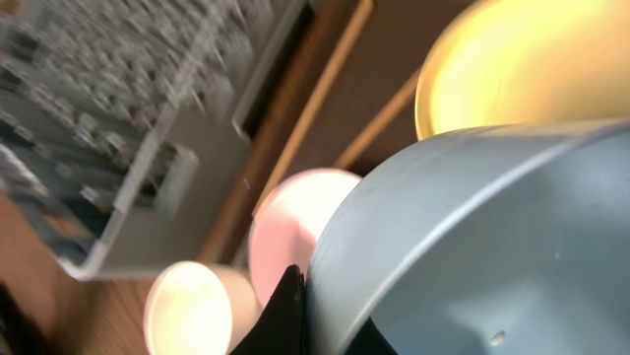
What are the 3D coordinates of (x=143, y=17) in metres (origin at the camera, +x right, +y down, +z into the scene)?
(-0.229, -0.215, 0.430)

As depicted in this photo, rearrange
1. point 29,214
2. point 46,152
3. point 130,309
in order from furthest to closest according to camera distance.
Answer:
point 46,152 → point 130,309 → point 29,214

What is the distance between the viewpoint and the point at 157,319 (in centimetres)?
23.0

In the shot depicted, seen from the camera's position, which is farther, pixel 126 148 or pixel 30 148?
pixel 30 148

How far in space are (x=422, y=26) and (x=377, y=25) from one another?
0.136 feet

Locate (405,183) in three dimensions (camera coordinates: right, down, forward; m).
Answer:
(0.023, 0.002, 0.080)

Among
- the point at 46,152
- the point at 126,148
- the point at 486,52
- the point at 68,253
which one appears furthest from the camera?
the point at 46,152

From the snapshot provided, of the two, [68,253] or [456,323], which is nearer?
[456,323]

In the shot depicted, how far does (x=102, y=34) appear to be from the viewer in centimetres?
46.4

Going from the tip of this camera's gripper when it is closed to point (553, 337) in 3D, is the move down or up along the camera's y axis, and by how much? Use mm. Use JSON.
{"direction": "down", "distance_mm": 27}

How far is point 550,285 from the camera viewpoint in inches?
4.92

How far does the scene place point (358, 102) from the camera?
0.945 feet

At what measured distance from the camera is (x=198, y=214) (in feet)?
1.019

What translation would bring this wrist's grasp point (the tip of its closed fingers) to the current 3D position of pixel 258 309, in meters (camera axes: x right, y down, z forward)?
(-0.040, 0.065, 0.143)

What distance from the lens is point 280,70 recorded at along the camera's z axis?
0.325m

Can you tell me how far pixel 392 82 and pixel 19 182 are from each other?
0.409m

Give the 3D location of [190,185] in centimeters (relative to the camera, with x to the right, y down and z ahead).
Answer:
(-11.1, 0.9, 29.1)

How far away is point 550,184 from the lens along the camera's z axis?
0.112m

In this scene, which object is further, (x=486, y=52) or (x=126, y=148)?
(x=126, y=148)

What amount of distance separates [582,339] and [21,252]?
647 mm

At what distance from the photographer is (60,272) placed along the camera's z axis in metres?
0.426

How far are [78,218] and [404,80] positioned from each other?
0.343m

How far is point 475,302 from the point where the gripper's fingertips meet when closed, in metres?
0.078

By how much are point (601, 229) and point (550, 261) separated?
0.85 inches

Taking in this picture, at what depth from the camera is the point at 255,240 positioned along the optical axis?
0.820 feet

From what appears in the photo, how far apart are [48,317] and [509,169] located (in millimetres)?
558

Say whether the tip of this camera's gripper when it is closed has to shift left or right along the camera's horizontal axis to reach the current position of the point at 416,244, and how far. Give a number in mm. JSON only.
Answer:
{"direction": "right", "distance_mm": 20}
